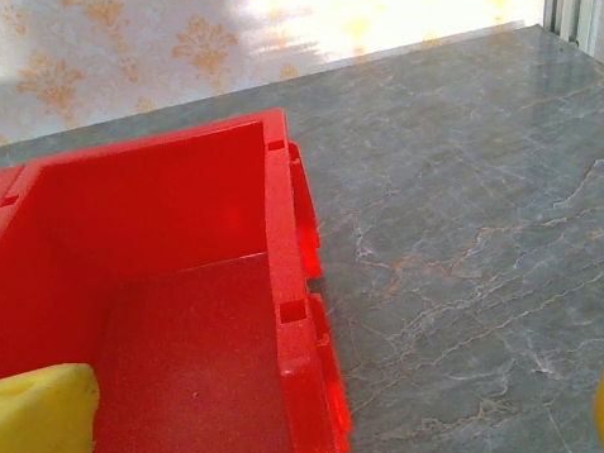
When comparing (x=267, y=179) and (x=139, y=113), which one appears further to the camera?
(x=139, y=113)

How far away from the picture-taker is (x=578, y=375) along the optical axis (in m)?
0.181

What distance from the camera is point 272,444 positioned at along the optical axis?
0.616 feet

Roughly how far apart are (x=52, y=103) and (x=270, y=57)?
20.6cm

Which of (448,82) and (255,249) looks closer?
(255,249)

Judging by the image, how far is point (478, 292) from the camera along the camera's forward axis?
0.221 metres

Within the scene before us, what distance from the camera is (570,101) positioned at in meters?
0.326

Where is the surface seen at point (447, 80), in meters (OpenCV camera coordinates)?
(0.118, -0.119, 0.388)

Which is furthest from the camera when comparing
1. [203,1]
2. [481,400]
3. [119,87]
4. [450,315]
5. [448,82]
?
[119,87]

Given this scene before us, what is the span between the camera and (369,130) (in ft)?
1.147

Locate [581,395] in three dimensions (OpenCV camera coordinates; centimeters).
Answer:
(10.3, 6.2, 17.5)

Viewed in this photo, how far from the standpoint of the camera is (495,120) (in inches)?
12.83

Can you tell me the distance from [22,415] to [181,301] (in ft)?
0.578

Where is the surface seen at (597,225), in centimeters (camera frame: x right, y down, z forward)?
(14.8, 0.0, 23.5)

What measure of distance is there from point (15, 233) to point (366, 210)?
16.9cm

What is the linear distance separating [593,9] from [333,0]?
0.240m

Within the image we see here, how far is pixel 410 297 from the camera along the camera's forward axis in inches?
8.96

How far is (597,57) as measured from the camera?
0.441 metres

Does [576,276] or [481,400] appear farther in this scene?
[576,276]

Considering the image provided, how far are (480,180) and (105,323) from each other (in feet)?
0.707

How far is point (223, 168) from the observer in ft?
0.751

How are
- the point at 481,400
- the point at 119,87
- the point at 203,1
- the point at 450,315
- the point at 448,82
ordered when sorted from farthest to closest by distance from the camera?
the point at 119,87 → the point at 203,1 → the point at 448,82 → the point at 450,315 → the point at 481,400

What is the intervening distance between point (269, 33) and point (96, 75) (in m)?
0.162
